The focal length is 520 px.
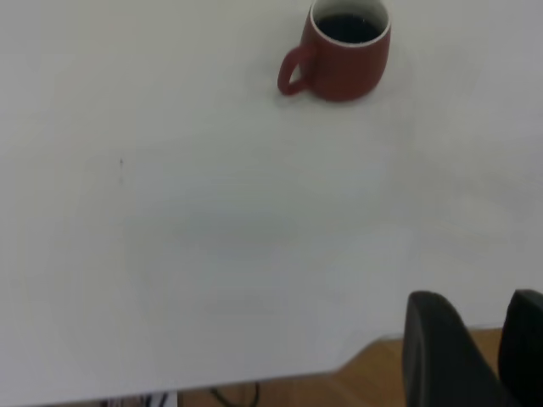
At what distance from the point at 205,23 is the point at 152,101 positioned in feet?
0.397

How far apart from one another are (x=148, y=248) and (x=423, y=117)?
1.050ft

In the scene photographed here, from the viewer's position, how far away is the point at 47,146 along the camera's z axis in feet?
1.762

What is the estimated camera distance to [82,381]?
44.7 centimetres

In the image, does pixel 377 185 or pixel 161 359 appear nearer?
pixel 161 359

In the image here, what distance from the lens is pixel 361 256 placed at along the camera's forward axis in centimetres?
49.8

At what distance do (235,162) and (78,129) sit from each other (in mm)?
168

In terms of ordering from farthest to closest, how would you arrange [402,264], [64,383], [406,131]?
[406,131]
[402,264]
[64,383]

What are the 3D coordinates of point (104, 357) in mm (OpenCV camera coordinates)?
(-150, 129, 455)

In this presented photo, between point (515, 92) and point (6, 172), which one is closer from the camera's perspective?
point (6, 172)

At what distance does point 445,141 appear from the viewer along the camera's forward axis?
552mm

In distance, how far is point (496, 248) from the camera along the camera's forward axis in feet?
1.660

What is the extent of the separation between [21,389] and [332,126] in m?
0.383

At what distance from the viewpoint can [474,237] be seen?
509 millimetres

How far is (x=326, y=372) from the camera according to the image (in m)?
0.454

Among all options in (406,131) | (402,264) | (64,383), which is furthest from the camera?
(406,131)

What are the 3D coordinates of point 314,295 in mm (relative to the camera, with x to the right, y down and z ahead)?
(34, 80, 482)

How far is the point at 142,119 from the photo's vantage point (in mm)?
553

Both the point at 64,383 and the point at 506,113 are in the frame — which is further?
the point at 506,113

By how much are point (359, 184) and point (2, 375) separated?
36.8 centimetres

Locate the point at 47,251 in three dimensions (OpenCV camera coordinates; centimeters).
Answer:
(-21.5, 3.9, 49.2)

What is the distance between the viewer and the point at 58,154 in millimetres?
533

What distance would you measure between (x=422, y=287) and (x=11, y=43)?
51.6cm
